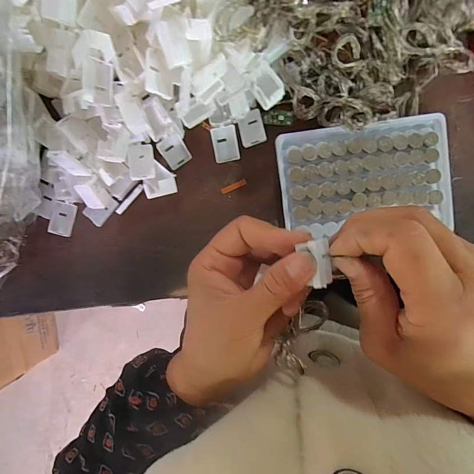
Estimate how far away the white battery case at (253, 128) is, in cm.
26.3
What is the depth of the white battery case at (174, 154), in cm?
26.5
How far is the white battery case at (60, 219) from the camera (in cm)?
27.3
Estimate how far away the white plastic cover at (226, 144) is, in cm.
26.7
